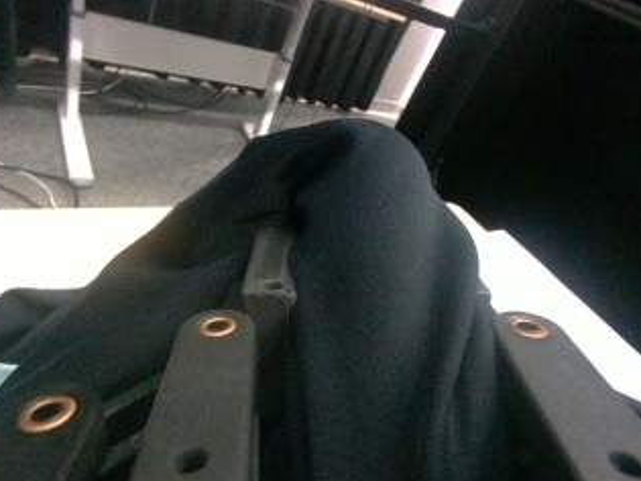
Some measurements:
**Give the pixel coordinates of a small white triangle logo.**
This photo doesn't show any small white triangle logo.

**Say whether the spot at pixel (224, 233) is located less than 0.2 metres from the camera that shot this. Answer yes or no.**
Yes.

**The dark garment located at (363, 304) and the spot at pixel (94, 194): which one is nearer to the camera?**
The dark garment located at (363, 304).

